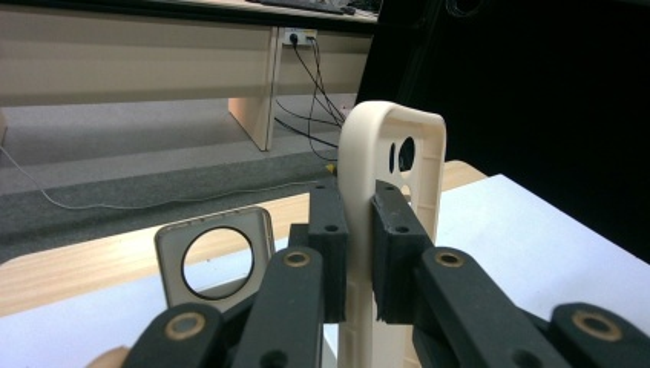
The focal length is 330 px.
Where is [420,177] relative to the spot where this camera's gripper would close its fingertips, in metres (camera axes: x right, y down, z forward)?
(0.042, -0.010, 0.067)

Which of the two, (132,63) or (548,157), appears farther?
(132,63)

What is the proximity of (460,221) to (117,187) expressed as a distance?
1.454 meters

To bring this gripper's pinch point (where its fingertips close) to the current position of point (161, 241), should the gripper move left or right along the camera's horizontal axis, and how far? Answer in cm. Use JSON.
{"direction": "left", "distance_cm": 11.1}

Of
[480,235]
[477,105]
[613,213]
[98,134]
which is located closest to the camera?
[480,235]

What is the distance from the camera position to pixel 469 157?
1.320 metres

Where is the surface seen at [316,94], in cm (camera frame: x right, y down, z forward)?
(-3.6, -48.6, 181.7)

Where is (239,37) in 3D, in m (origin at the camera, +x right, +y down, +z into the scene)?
(-0.368, -0.644, 1.462)

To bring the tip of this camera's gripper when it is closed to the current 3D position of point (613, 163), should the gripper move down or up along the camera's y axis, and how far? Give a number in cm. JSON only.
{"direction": "up", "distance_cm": 6.3}

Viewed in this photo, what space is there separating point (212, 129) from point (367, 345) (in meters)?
2.044

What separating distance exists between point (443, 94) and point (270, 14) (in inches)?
29.72

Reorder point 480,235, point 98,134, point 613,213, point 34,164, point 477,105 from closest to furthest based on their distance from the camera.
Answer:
point 480,235, point 613,213, point 477,105, point 34,164, point 98,134

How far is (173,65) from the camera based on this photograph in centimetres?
141.1

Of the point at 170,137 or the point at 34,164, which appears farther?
the point at 170,137

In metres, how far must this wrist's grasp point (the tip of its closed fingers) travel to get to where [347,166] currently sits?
0.018

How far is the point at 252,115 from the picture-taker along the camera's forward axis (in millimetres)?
1898

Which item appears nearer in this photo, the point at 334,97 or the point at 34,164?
the point at 34,164

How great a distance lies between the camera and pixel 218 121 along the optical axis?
2091 millimetres

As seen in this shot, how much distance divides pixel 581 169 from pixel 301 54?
4.021 ft

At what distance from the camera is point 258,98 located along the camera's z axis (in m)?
1.771

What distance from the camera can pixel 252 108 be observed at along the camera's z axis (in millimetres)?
1875

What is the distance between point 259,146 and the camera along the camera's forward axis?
1893 millimetres

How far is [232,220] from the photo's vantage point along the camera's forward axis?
237 mm

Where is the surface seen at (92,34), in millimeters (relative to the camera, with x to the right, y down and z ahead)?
(-853, -551, 1217)

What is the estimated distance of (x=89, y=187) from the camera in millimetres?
1421

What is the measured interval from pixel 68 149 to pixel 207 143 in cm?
65.6

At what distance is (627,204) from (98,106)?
2.534 meters
